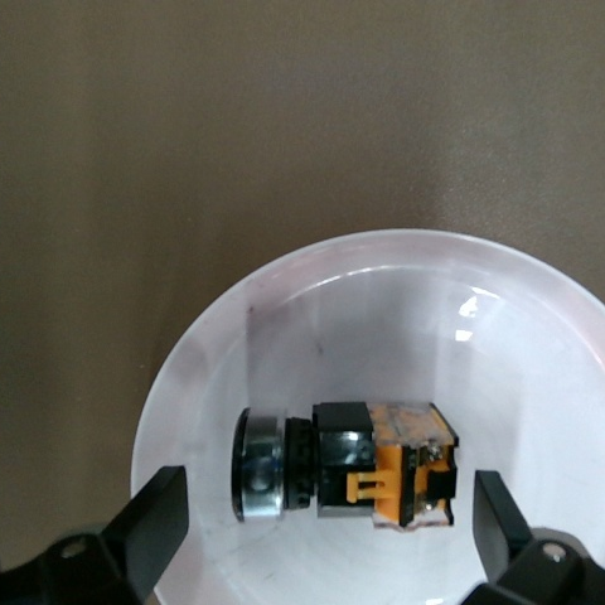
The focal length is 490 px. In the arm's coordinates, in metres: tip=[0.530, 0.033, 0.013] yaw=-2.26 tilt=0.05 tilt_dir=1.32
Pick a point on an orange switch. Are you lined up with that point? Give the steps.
Orange switch: at (345, 463)
Going straight down, the gripper lands at: (335, 482)
Gap right in the picture ≈ 0.006 m
Gap up in the picture ≈ 0.015 m
Picture right, in the arm's axes = (cos(yaw), sin(yaw)) = (cos(-2.26), sin(-2.26)) = (-0.636, -0.772)
Picture up, in the arm's axes = (-sin(yaw), cos(yaw)) = (0.772, -0.636)
Move = gap right × picture right + gap up × picture up = 0.006 × (-0.636, -0.772) + 0.015 × (0.772, -0.636) = (0.008, -0.014) m
New position = tip + move = (0.530, 0.033) + (0.008, -0.014) = (0.538, 0.019) m
Distance to move = √(0.008² + (-0.014)²) = 0.016 m
Lined up (within 0.02 m)? 0.016 < 0.02, so yes
